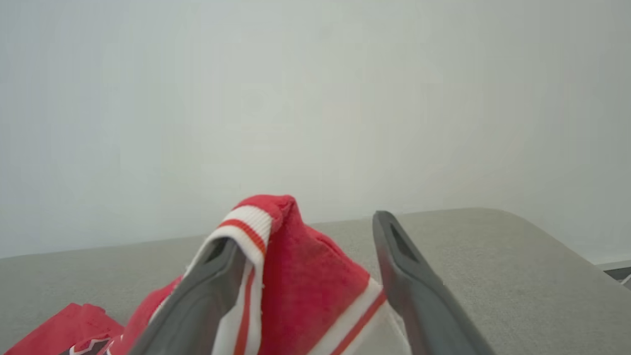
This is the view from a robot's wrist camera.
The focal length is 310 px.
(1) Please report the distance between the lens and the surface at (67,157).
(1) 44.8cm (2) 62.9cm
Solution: 2
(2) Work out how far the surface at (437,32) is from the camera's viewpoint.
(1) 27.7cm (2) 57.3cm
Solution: 2
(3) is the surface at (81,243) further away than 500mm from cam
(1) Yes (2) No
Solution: 1
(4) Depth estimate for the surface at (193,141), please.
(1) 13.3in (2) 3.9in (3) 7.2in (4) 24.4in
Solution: 4
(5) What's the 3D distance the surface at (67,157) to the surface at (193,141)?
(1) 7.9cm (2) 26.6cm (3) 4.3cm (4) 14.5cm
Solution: 2
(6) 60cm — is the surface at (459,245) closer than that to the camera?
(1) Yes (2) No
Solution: 1
